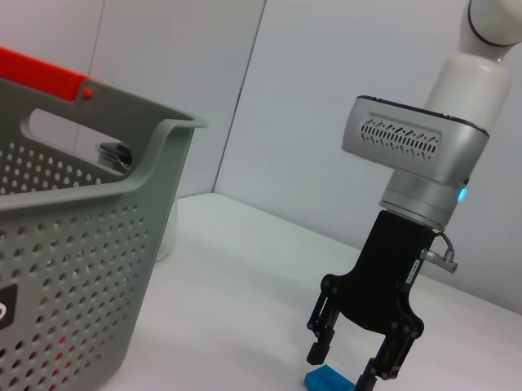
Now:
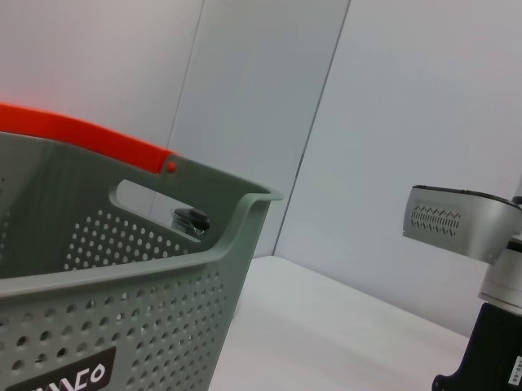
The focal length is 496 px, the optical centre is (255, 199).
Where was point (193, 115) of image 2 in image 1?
[118, 40]
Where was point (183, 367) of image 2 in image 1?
[102, 304]
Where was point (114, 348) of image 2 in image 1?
[15, 285]
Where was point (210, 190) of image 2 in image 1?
[132, 119]
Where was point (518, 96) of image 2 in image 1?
[454, 28]
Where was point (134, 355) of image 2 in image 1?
[42, 293]
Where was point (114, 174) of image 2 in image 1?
[25, 103]
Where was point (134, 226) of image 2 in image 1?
[51, 160]
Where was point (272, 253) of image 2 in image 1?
[212, 190]
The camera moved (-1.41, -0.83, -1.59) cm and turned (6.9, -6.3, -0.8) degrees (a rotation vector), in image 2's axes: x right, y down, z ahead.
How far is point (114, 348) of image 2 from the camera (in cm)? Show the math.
Match in image 1: (15, 285)
Lens distortion: small
Without the rotation = (15, 285) rotated by (-6.9, 6.3, 0.8) degrees = (72, 340)
Parallax in x = 72 - 114 = -42 px
Pixels from centre = 72 - 255 = -183 px
Depth = (focal length * move right - pixels from centre * move ahead) / parallax = (496 * (-1.41) - (-183) * (-1.59)) / (-42) = (-699.36 - 290.97) / (-42) = -990.33 / (-42) = 23.6 cm
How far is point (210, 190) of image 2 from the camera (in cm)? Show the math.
Match in image 1: (132, 119)
Lens distortion: small
Without the rotation = (132, 119) rotated by (-6.9, 6.3, 0.8) degrees = (190, 179)
Parallax in x = 190 - 210 = -20 px
Pixels from centre = 190 - 255 = -65 px
Depth = (focal length * move right - pixels from centre * move ahead) / parallax = (496 * (-1.41) - (-65) * (-1.59)) / (-20) = (-699.36 - 103.35) / (-20) = -802.71 / (-20) = 40.1 cm
